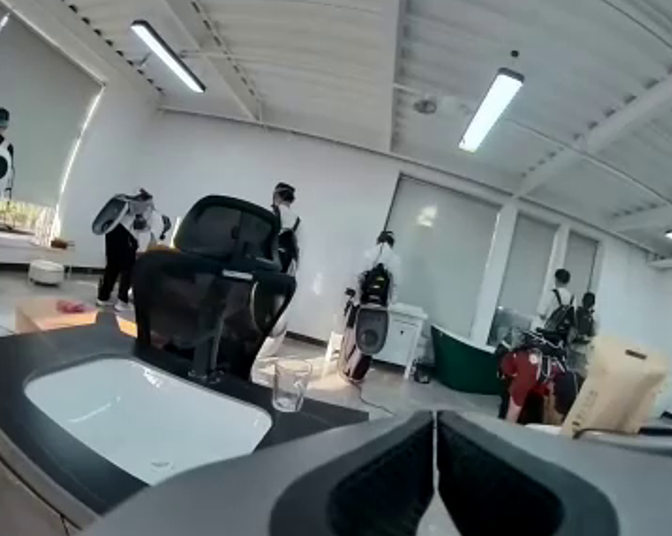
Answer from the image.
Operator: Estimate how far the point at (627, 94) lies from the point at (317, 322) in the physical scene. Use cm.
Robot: 406.1 centimeters
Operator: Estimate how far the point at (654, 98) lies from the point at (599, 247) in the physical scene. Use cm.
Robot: 308.8 centimeters
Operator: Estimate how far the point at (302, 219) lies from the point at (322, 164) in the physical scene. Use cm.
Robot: 80.6 centimeters
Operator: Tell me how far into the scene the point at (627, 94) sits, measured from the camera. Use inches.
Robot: 45.9 inches
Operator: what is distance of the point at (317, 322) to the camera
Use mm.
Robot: 3809 millimeters
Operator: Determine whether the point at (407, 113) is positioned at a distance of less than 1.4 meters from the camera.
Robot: no
